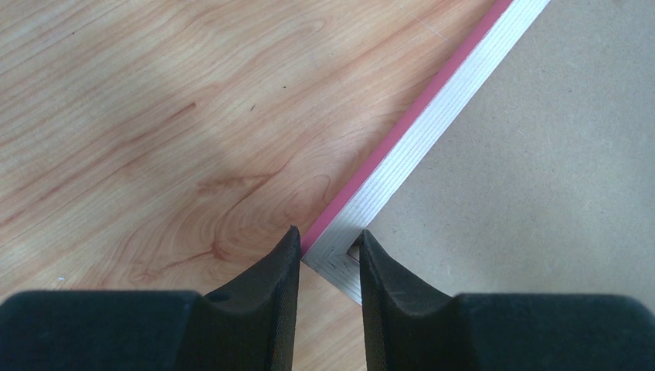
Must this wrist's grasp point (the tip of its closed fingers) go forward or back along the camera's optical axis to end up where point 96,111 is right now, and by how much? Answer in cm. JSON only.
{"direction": "back", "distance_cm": 1.9}

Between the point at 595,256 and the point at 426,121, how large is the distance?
13.4 cm

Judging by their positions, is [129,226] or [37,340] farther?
[129,226]

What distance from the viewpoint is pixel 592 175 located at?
0.593ft

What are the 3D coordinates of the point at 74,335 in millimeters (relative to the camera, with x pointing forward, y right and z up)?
(32, -25, -14)

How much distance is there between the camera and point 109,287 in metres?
0.14

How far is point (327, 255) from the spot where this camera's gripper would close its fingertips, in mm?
11

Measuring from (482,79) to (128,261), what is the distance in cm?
17.8

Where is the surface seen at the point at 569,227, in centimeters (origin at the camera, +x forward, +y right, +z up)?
(18.2, 13.1, -2.1)

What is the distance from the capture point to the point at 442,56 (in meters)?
0.16

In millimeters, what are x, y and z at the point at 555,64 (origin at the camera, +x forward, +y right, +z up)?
(167, 113, 63)

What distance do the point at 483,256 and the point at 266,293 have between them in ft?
0.44

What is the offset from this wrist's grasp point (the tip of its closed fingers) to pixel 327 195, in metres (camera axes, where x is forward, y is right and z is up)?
(0.008, -0.002, 0.016)

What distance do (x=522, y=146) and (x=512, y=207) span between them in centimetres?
3.2

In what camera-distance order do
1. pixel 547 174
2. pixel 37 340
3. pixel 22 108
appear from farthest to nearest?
1. pixel 547 174
2. pixel 22 108
3. pixel 37 340

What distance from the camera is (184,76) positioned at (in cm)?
13.6

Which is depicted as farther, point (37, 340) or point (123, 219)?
point (123, 219)

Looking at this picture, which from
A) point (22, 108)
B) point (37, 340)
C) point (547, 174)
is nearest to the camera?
point (37, 340)

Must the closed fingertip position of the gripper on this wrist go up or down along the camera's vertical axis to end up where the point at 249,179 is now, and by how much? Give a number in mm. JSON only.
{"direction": "up", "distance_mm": 23}

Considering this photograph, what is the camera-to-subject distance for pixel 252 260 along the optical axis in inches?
6.04

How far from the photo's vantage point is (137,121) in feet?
0.44

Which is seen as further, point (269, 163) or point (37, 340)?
point (269, 163)

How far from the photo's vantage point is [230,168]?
5.73 inches

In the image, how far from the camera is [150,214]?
0.14 m

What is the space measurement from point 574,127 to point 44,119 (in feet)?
0.80

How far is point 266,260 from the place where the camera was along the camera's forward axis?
0.334 ft

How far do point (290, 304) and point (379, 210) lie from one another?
72 mm
